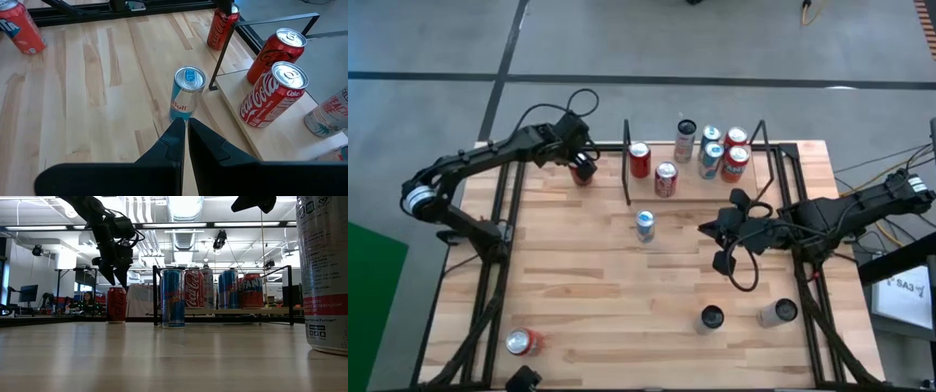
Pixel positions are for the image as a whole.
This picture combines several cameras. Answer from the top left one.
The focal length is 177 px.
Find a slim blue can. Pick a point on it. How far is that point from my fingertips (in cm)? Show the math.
Where the fingertips would meet: pixel (189, 126), depth ~ 10.9 cm
Slim blue can: pixel (185, 93), depth ~ 28.3 cm
Forward = object depth - fingertip depth = 28.3 - 10.9 = 17.4 cm
Right of the fingertips ~ 1.1 cm
Down from the fingertips ~ -2.3 cm
Total distance = sqrt(forward**2 + right**2 + down**2) = sqrt(17.4**2 + 1.1**2 + (-2.3)**2) = 17.6 cm
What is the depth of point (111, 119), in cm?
37.8
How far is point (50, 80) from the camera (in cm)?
42.1
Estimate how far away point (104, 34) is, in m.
0.54
